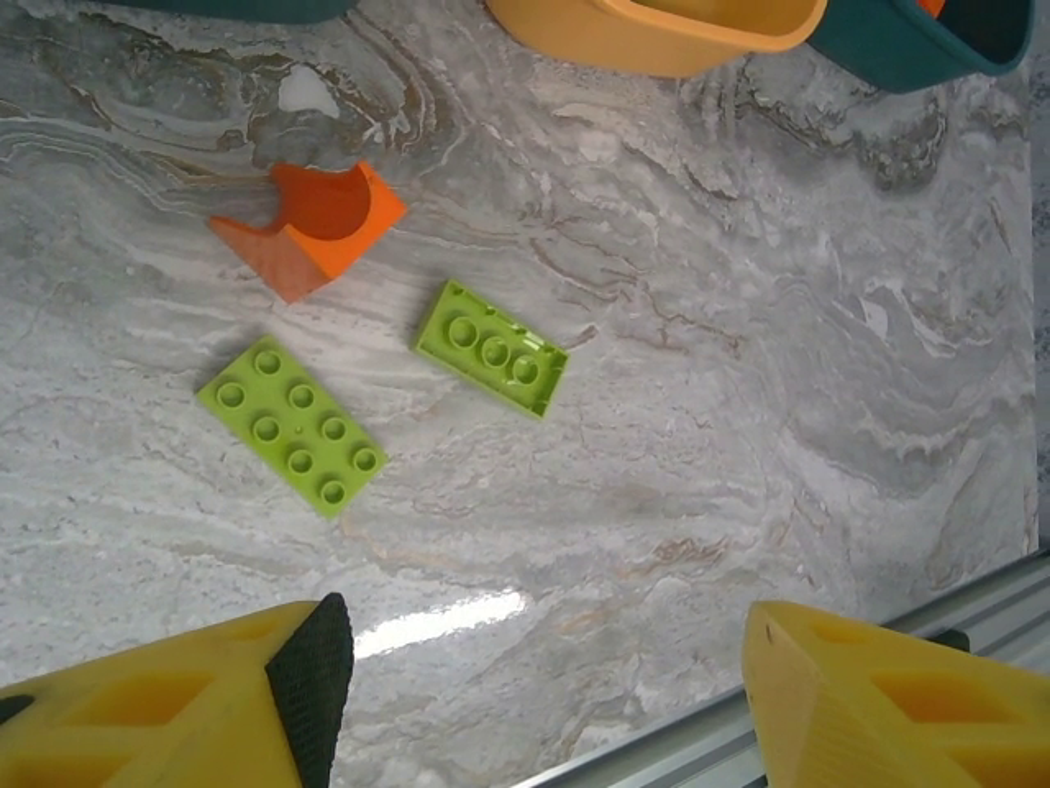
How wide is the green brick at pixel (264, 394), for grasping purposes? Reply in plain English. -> It's about 3.1 centimetres across.
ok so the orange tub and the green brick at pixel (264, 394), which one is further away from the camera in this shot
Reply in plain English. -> The orange tub is the farther one.
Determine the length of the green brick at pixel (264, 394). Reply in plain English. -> 6.3 centimetres.
